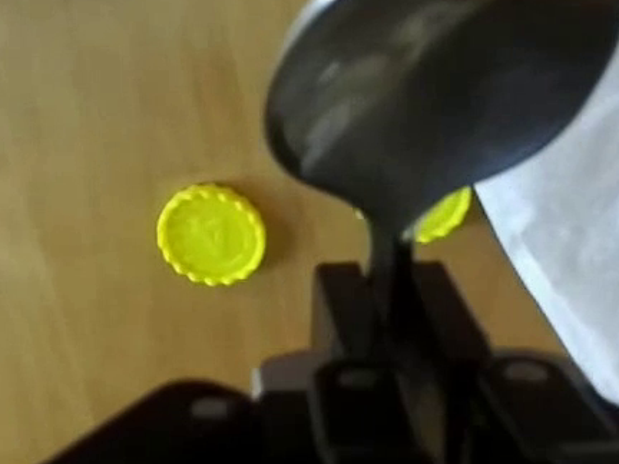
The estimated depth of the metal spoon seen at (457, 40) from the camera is 13.8 centimeters.
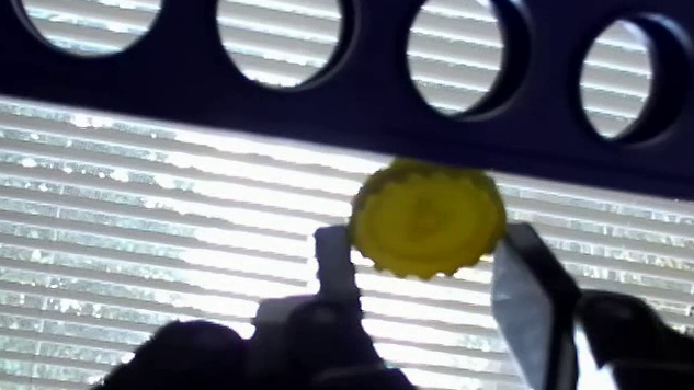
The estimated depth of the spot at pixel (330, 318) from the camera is 12.4 centimeters.
